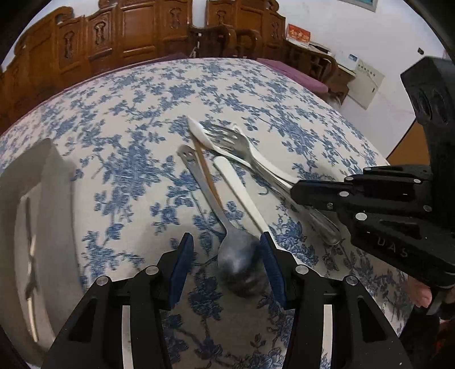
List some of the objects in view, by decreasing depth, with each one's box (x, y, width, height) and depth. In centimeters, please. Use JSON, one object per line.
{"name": "purple seat cushion", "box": [257, 58, 71, 35], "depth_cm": 81.5}
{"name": "purple seat cushion", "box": [148, 52, 41, 12], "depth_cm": 79.7}
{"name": "metal fork", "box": [206, 124, 136, 122], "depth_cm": 20.1}
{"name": "white plastic spoon", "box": [188, 117, 63, 52], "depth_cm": 20.0}
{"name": "wooden chopstick", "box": [191, 135, 32, 74], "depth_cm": 19.1}
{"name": "metal spoon", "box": [177, 145, 90, 152], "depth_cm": 11.0}

